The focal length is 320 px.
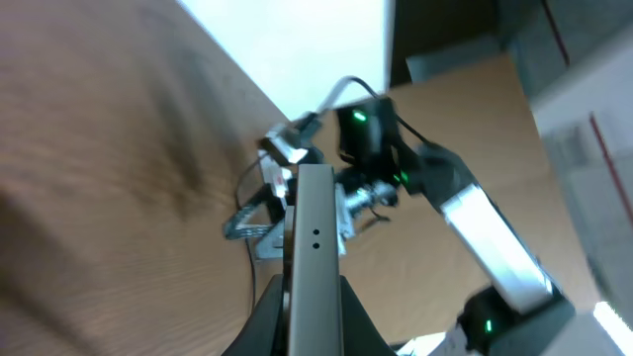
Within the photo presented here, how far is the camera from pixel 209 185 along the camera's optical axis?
481 millimetres

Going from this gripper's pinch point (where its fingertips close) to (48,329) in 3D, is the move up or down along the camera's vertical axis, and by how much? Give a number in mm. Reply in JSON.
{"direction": "down", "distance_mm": 67}

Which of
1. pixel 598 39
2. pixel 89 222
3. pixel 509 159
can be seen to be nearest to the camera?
pixel 89 222

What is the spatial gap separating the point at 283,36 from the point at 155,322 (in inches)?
24.11

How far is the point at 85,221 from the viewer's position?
260 millimetres

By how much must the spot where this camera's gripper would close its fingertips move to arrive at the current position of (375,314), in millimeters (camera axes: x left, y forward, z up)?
(-182, 928, -401)

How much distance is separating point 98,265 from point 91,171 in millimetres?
82

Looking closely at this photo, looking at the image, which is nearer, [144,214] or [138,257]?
[138,257]

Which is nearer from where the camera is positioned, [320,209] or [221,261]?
[320,209]

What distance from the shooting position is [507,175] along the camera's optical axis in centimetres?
101.1

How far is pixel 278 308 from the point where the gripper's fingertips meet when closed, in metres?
0.02

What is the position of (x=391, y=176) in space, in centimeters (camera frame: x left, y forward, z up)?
(-8.6, 37.9, 0.3)

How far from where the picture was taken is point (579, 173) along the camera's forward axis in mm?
3105

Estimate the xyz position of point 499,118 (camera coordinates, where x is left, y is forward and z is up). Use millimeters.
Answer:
(-593, 1044, 198)

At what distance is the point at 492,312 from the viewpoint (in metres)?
0.42

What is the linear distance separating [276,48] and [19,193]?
2.053 feet

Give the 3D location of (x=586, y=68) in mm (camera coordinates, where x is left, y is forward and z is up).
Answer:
(-1955, 2324, 804)

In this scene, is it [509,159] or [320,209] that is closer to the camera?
[320,209]

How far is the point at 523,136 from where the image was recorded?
3.345 feet

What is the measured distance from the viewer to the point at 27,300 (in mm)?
205

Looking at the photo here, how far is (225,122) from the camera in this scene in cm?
60.6

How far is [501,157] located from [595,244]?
2.99 m

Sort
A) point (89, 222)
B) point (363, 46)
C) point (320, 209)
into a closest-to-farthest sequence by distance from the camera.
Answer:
point (320, 209), point (89, 222), point (363, 46)

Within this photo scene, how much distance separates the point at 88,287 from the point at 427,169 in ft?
1.07

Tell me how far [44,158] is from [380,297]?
0.97 m

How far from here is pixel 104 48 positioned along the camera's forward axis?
0.33 metres

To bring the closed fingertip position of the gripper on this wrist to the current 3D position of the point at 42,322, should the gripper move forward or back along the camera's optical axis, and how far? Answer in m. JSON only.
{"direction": "forward", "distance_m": 0.114}
